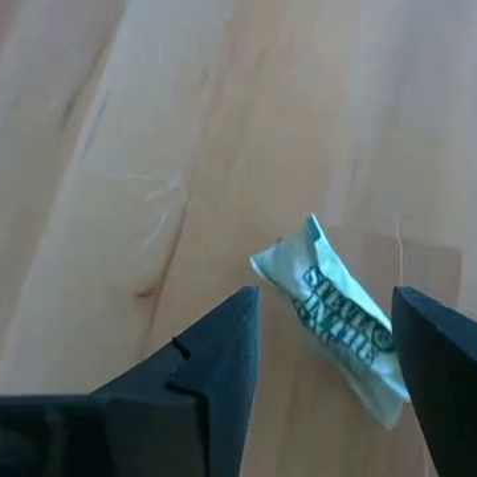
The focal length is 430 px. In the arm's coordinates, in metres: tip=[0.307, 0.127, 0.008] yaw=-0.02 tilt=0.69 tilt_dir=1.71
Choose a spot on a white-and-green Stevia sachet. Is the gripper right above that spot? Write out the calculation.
White-and-green Stevia sachet: at (301, 265)
Going straight down, the gripper lands at: (336, 315)
Offset right in the picture ≈ -0.009 m
Offset up in the picture ≈ 0.014 m
Picture right, in the arm's axes = (cos(yaw), sin(yaw)) = (cos(-0.02), sin(-0.02)) = (1.000, -0.020)
Picture up, in the arm's axes = (-sin(yaw), cos(yaw)) = (0.020, 1.000)
Move = offset right × picture right + offset up × picture up = -0.009 × (1.000, -0.020) + 0.014 × (0.020, 1.000) = (-0.009, 0.014) m
Target = tip + move = (0.307, 0.127) + (-0.009, 0.014) = (0.298, 0.141) m
Distance to move = √((-0.009)² + 0.014²) = 0.017 m
Lined up (within 0.02 m)? 0.017 < 0.02, so yes
